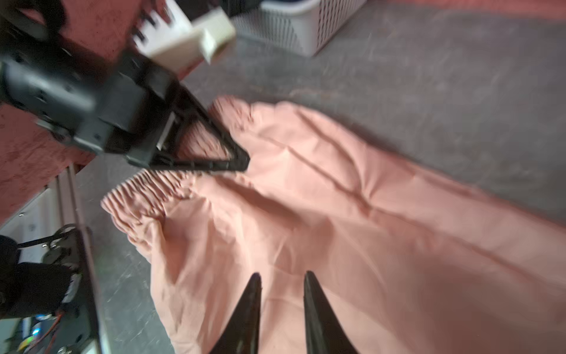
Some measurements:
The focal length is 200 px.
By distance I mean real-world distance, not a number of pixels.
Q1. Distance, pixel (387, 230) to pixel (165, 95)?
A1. 21.2 cm

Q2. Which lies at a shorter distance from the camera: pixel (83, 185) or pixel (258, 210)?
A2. pixel (258, 210)

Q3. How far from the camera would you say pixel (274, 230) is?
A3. 17.7 cm

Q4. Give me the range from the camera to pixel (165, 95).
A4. 13.3 cm

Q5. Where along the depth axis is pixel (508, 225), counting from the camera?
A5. 16.7 cm

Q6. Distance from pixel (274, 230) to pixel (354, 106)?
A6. 23.3 cm

